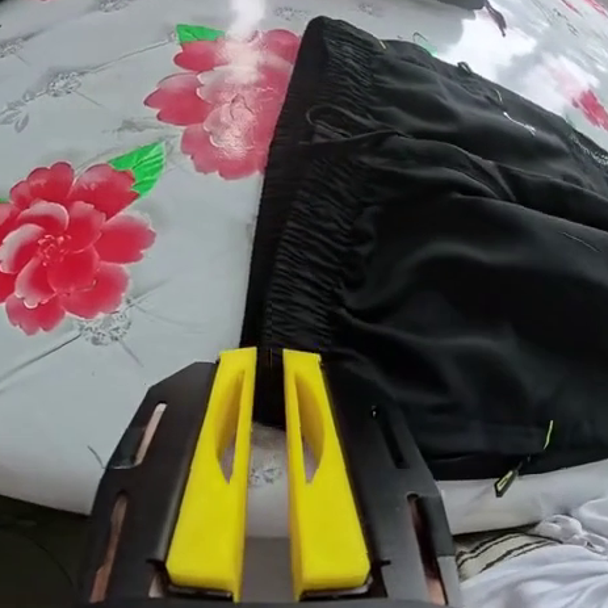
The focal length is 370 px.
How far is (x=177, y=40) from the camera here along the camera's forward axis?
0.293m

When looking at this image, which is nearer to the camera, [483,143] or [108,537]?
[108,537]

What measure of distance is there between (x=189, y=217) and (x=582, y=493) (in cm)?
37.8

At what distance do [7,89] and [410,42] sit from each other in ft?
1.318

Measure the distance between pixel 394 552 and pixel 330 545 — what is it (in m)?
0.013

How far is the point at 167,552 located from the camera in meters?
0.056

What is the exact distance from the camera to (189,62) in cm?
28.6

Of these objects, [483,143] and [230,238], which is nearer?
[230,238]

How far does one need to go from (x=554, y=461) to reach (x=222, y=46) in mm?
449

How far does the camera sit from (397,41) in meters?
0.330

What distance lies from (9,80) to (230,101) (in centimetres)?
22.1

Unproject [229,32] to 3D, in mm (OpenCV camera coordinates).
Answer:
(-68, -271, 309)

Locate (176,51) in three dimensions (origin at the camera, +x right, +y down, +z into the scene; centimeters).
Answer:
(-11.1, -23.6, 28.7)

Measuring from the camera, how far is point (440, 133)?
0.948 feet

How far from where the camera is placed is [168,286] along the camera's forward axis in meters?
0.217

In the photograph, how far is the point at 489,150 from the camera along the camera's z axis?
1.000ft

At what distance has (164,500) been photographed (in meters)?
0.066

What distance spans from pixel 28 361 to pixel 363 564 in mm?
215

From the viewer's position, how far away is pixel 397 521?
6.5 centimetres

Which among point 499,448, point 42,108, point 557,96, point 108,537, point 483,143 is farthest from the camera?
point 557,96

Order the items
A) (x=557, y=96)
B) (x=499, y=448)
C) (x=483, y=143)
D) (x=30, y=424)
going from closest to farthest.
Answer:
(x=30, y=424)
(x=499, y=448)
(x=483, y=143)
(x=557, y=96)

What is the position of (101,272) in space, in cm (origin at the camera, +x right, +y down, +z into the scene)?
(-12.6, -2.3, 21.1)

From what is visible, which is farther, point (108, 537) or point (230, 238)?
point (230, 238)
